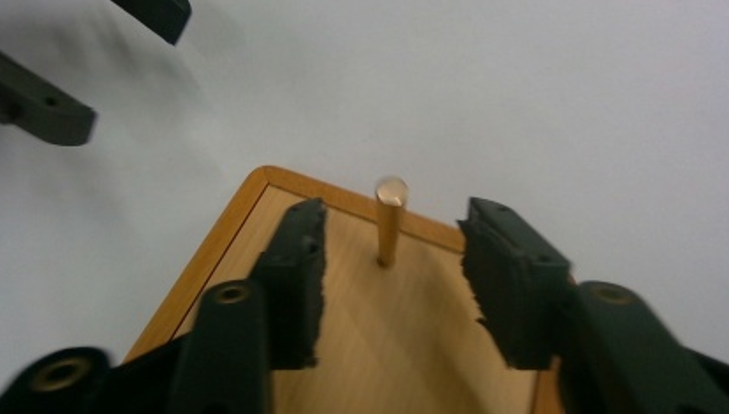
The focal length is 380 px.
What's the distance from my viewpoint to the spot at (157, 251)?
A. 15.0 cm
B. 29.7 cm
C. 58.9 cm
A.
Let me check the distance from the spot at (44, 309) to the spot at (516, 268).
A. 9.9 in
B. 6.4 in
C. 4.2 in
B.
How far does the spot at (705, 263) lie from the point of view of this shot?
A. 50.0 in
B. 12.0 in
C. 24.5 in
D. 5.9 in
D.
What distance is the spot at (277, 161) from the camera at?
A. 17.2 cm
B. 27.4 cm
A.
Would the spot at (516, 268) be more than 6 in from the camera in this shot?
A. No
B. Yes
A.
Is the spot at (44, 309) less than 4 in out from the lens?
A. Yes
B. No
B.
